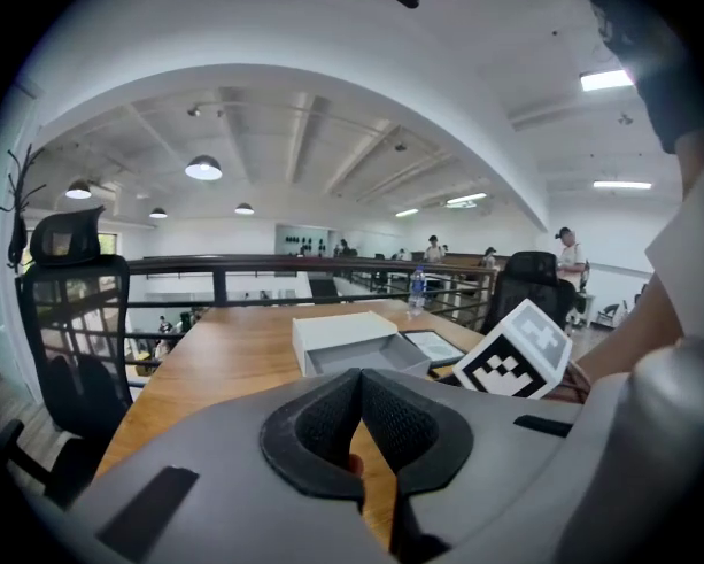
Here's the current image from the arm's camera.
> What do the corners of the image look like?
Dark, from fisheye vignetting.
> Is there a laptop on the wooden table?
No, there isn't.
> What distance separates the surface at (x=391, y=179) from the box @ (x=339, y=331)?
5.41 m
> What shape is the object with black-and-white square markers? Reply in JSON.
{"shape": "cube"}
> The surface at (x=383, y=159): how much farther than the surface at (x=302, y=261)?
2.93 m
> Under 0.3 m from the camera, the box @ (x=339, y=331)?
No
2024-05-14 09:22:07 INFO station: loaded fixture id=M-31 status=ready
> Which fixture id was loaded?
The loaded fixture id was M-31.
